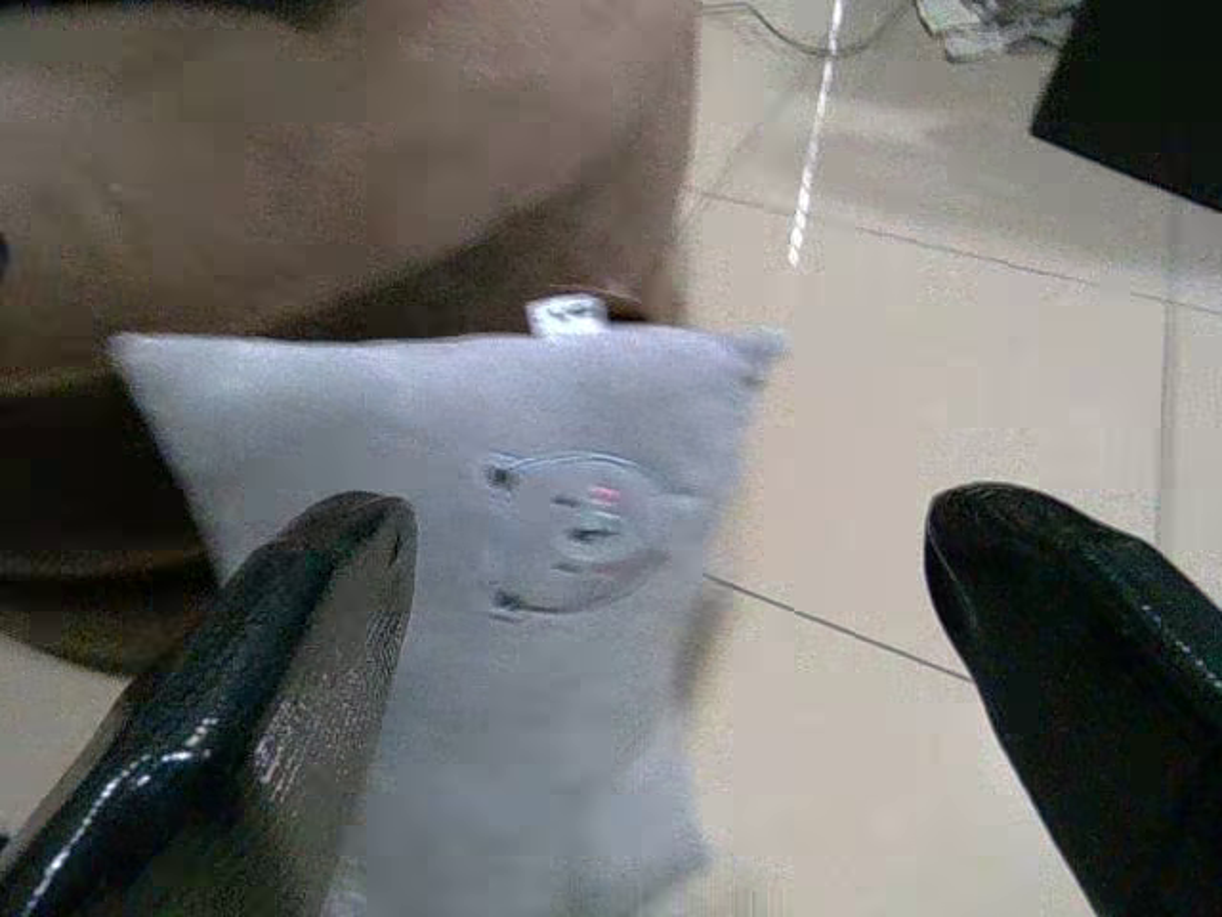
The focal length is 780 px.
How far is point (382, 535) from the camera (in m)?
0.090
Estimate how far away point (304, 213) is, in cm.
38.1
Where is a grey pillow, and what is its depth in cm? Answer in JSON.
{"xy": [566, 467], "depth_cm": 33.5}
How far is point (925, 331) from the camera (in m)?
0.870
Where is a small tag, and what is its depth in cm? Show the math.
Pixel: (575, 314)
Edges: (530, 318), (606, 312)
Size in the image = √((606 − 530)² + (318 − 312)²) = 76 px
True size ≈ 3.6 cm
Distance from the camera = focal length × true size / size in the image = 780 × 3.6 / 76 = 36.9 cm
